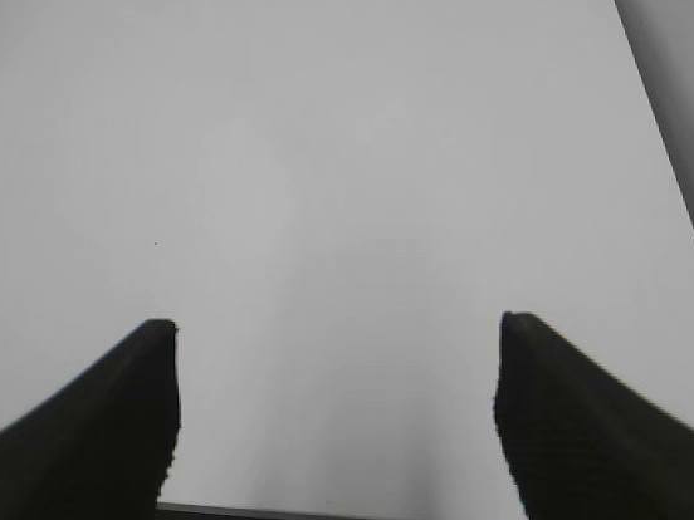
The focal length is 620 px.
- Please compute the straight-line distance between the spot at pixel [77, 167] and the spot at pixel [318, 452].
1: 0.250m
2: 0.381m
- 1
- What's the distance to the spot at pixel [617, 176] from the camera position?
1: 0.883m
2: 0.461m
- 2
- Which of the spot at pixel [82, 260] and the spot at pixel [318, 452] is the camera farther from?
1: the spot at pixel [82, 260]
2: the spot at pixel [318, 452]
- 1
